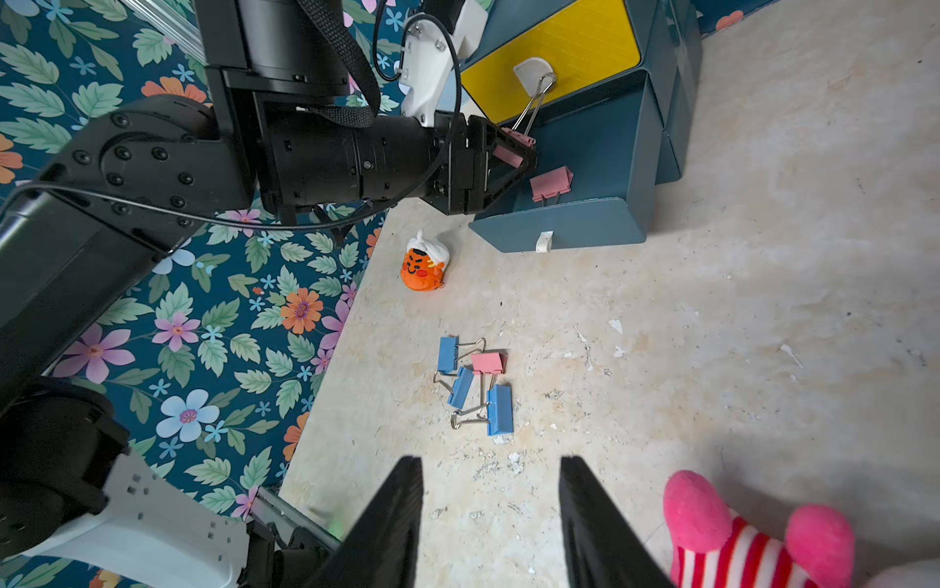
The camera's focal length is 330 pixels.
Prompt: With pixel x increasing to the right, is the pink plush toy seen at [722, 554]'s x-coordinate minus the image centre's x positive or negative? Return JSON.
Response: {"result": "positive"}

Prompt: In a camera coordinate system whose z axis points into the scene, would the pink plush toy seen at [722, 554] sit at a lower z than the orange toy seen at [426, 256]? Return JSON.
Response: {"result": "yes"}

Prompt: If the arm carries something sideways from the pink clip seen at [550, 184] to the pink plush toy seen at [722, 554], which direction does it move across the picture, right or left? Return JSON.
Response: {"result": "right"}

Prompt: With y pointing up, when moving the mouse from the orange toy seen at [426, 256] to the pink plush toy seen at [722, 554], is the vertical offset negative or positive? Return JSON.
Response: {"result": "negative"}

Prompt: Ranking the objects by how close they appear to the image's bottom edge, closest first, does the pink clip rank above the pink plush toy seen at [722, 554]? Return JSON.
Response: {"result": "no"}

Prompt: If a function returns true when its first argument is nearer the camera, does `check(the orange toy seen at [426, 256], the pink clip)` return true? Return JSON.
Response: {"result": "no"}

